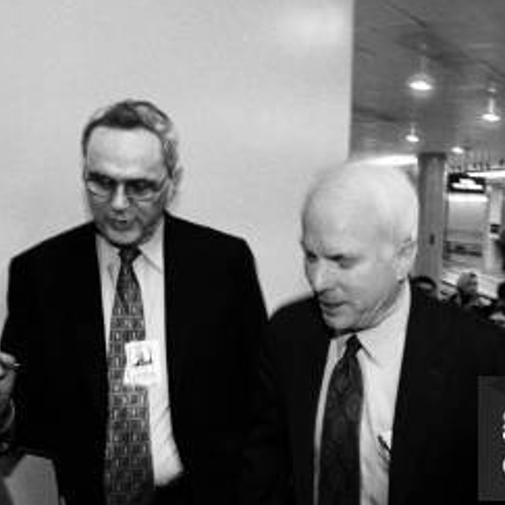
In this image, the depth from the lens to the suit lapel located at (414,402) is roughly 44 inches.
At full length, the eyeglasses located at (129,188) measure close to 5 inches.
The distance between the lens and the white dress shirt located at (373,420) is 45 inches.
